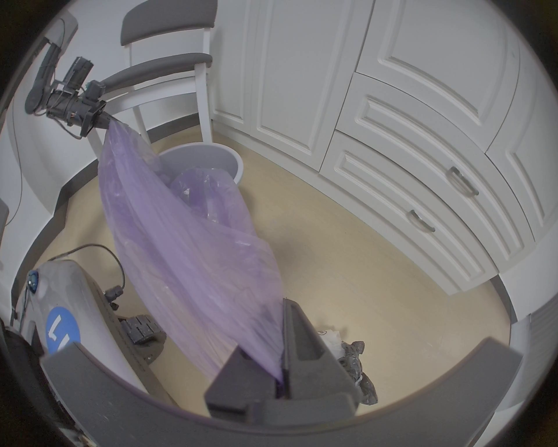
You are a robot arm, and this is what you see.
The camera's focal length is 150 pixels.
> I need to know which of the spot at (377, 268) and the spot at (381, 308) is farther from the camera. Tell me briefly.
Looks like the spot at (377, 268).
> I need to know which of the spot at (310, 290) and the spot at (384, 228) is farther from the camera. Tell me briefly.
Looks like the spot at (384, 228).
> I need to know which of the spot at (358, 201) and the spot at (277, 179) is farther from the camera. Tell me briefly.
Looks like the spot at (277, 179).
> distance camera the spot at (322, 277)
Tell me briefly.
About 40.8 centimeters from the camera.
